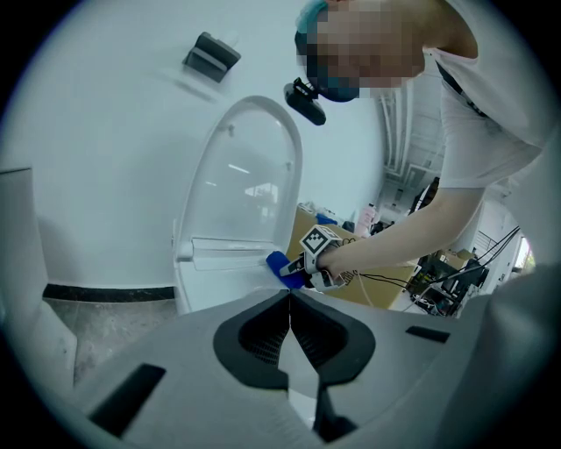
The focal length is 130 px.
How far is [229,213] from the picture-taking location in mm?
386

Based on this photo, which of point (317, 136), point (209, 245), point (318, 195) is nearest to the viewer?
point (209, 245)

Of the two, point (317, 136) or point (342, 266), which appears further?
point (317, 136)

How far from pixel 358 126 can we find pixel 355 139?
16.1 centimetres

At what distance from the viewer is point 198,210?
1.046 feet

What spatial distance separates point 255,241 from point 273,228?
95mm

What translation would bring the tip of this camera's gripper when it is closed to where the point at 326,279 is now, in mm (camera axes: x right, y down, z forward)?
(102, 84, 211)

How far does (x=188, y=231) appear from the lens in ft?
1.010

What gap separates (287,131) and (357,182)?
5.213ft

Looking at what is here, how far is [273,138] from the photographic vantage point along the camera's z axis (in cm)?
42.4

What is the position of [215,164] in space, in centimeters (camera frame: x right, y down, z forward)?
(-18.5, -16.7, 31.8)

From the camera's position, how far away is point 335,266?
299mm

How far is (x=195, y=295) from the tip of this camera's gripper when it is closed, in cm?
22.5

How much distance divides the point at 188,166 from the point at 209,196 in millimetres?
216

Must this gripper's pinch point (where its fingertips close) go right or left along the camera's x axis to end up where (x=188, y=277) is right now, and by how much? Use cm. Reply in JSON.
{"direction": "left", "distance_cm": 21.7}

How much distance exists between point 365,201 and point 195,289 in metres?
2.912

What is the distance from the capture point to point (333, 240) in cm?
31.4

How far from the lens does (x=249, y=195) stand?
16.62 inches

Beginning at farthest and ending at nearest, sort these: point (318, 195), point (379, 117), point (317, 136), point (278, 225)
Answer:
1. point (379, 117)
2. point (318, 195)
3. point (317, 136)
4. point (278, 225)

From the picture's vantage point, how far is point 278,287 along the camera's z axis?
0.374 m

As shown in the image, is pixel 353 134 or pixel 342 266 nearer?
pixel 342 266

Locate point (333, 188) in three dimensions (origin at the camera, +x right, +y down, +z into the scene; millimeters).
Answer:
(489, -373, 1233)

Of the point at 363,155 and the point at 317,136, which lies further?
the point at 363,155

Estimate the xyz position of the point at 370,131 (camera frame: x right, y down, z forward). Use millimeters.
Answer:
(1140, -1253, 1347)

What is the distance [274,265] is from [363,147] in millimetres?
1782

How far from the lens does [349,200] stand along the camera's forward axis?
169.0 cm

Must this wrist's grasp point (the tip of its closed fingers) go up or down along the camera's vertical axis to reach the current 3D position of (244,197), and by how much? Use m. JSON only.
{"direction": "up", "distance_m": 0.144}
